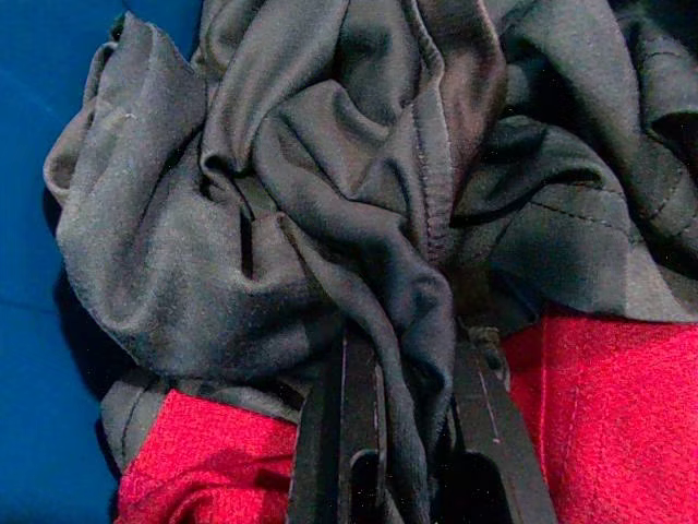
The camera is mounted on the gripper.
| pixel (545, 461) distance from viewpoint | 3 in |
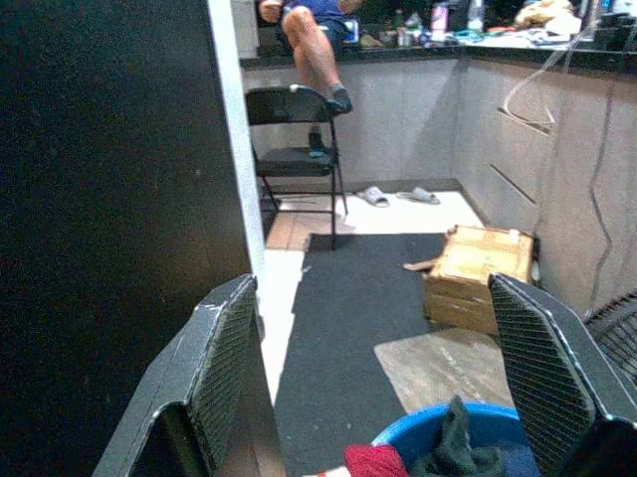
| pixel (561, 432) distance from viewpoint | 3 in |
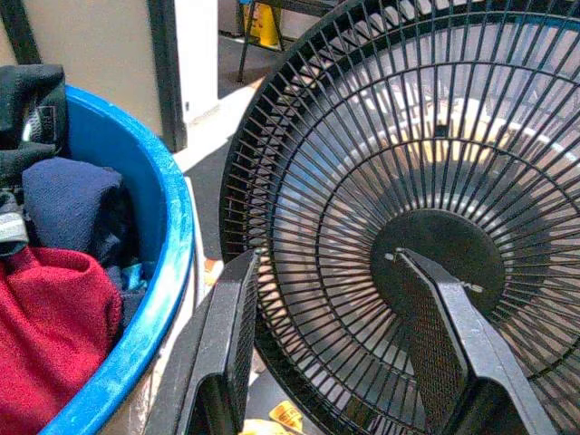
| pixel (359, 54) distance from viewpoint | 9 in |
